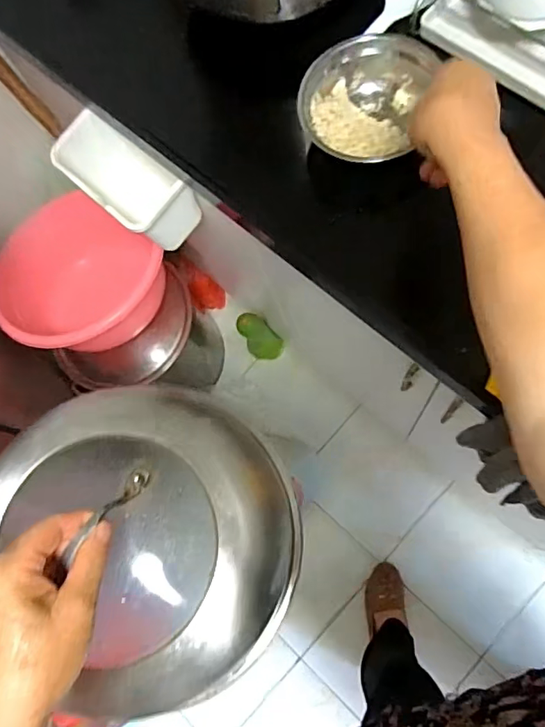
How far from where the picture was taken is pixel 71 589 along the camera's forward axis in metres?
0.302

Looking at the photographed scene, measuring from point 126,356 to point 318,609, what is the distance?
0.736 m

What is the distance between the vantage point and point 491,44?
617 mm

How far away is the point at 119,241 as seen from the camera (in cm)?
106.2

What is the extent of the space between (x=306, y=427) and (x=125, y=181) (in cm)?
70.8

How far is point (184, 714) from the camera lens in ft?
3.818

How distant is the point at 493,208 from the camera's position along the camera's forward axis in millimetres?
316

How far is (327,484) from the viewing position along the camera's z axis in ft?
4.082

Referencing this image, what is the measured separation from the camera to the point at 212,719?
1.156 m

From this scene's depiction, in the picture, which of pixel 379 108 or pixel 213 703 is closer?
pixel 379 108

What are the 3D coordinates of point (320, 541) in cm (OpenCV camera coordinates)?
(11.7, 44.0, 121.6)

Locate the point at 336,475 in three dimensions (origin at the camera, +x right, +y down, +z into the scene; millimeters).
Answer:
(159, 283, 1243)

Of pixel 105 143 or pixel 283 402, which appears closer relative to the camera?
pixel 105 143

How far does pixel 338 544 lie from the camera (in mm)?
1204

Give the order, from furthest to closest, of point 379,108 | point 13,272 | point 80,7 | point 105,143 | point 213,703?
1. point 213,703
2. point 13,272
3. point 80,7
4. point 105,143
5. point 379,108

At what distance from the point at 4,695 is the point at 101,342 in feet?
2.719

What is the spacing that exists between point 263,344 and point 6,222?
2.165 ft

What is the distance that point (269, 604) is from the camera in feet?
1.321

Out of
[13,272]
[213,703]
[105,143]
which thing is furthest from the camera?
[213,703]

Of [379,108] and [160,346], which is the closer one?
[379,108]

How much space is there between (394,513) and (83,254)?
0.897 meters

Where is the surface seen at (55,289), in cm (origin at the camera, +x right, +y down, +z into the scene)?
(-44.4, -14.6, 107.6)

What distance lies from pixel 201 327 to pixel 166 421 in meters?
0.873
